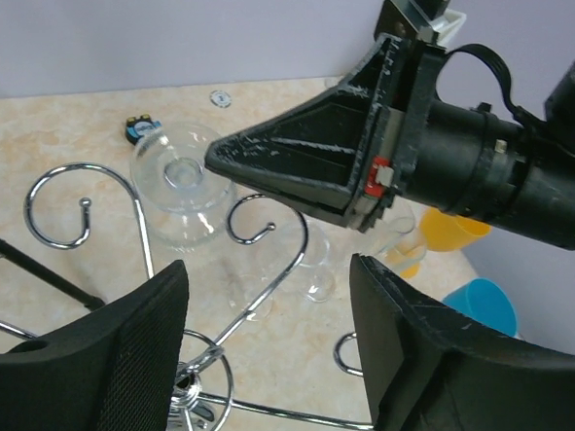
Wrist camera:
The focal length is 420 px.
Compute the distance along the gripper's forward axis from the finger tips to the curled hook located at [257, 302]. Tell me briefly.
0.196 metres from the fingertips.

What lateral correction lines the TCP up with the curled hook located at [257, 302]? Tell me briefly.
From here, 0.024 metres left.

